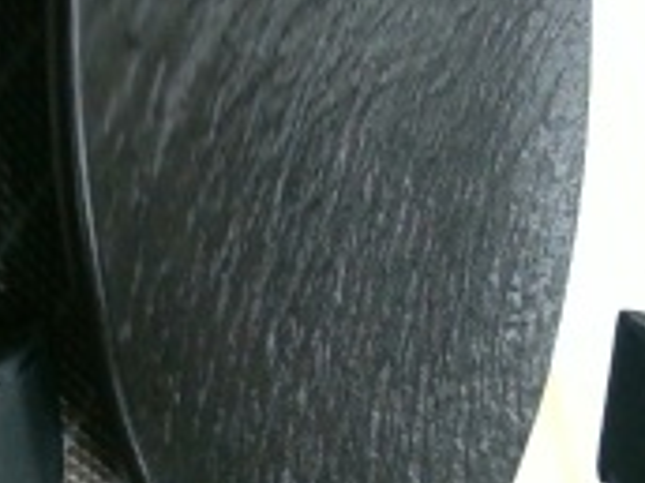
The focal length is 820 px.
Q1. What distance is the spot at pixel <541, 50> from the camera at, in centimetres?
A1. 22.8cm

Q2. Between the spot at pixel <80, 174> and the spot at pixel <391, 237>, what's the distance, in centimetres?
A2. 10.3cm

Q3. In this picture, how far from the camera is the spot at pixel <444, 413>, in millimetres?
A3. 195mm

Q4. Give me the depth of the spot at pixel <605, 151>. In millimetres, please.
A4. 402mm

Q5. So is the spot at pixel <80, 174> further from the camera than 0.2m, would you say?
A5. nope

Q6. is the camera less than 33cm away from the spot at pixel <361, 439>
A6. yep

